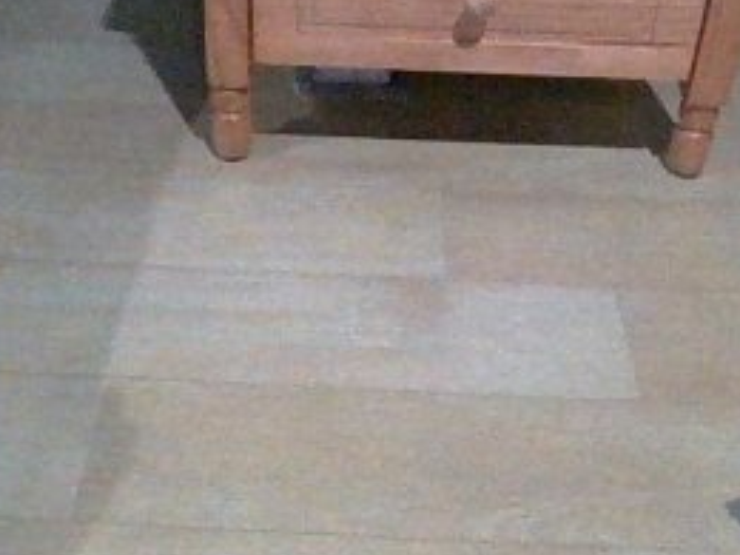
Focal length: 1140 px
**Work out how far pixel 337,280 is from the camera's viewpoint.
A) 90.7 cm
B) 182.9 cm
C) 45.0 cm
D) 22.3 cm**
A) 90.7 cm

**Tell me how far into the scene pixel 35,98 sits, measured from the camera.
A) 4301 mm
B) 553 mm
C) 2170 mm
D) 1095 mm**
D) 1095 mm

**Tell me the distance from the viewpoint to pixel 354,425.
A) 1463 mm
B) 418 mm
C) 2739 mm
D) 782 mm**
D) 782 mm

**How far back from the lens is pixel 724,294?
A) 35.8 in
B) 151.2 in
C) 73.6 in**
A) 35.8 in

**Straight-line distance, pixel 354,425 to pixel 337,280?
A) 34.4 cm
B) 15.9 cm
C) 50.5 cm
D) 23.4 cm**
B) 15.9 cm

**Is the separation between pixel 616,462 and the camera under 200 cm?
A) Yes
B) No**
A) Yes

